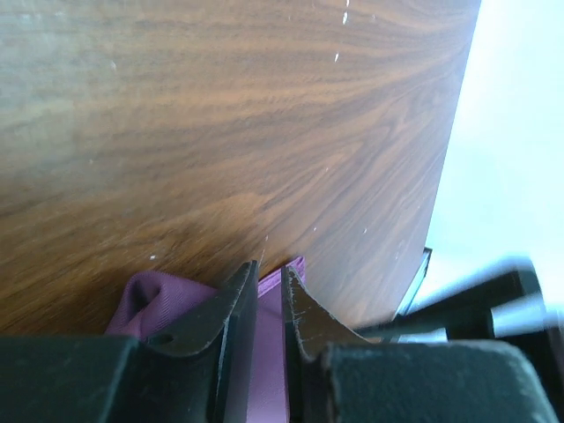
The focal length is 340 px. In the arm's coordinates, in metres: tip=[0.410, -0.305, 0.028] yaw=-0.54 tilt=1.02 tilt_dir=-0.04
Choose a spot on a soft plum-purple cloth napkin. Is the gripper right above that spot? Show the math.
Soft plum-purple cloth napkin: pixel (155, 299)
Going straight down, the gripper lands at: (241, 260)
Error right in the picture ≈ -0.050 m
Error up in the picture ≈ 0.014 m (measured in the arm's xy plane; from this camera angle, the point appears below the landing spot)
Picture right, in the arm's axes = (cos(yaw), sin(yaw)) = (cos(-0.54), sin(-0.54)) = (0.858, -0.514)
Picture up, in the arm's axes = (-sin(yaw), cos(yaw)) = (0.514, 0.858)
Move = error right × picture right + error up × picture up = -0.050 × (0.858, -0.514) + 0.014 × (0.514, 0.858) = (-0.036, 0.038) m
Target = tip + move = (0.410, -0.305) + (-0.036, 0.038) = (0.374, -0.267) m
Distance to move = √((-0.036)² + 0.038²) = 0.052 m
Lined up (within 0.02 m)? 0.052 ≥ 0.02, so no
